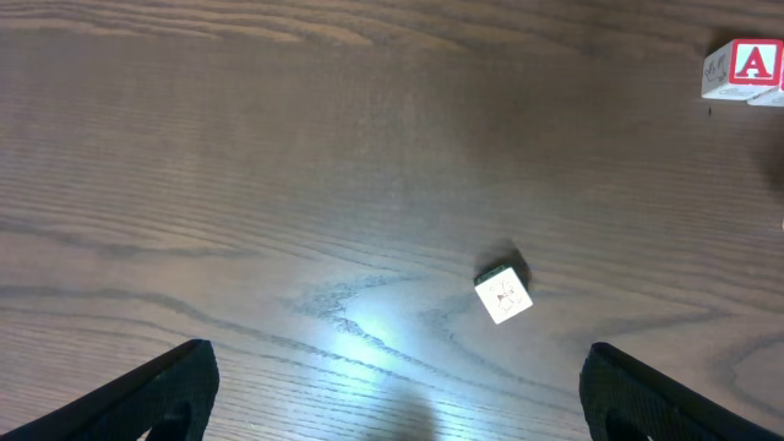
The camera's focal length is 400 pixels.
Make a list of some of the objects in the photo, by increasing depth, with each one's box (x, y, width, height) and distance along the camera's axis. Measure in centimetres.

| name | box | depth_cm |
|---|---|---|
| small white cube | [702, 39, 81, 61] | 25.6 |
| small white cube | [475, 267, 58, 58] | 28.0 |

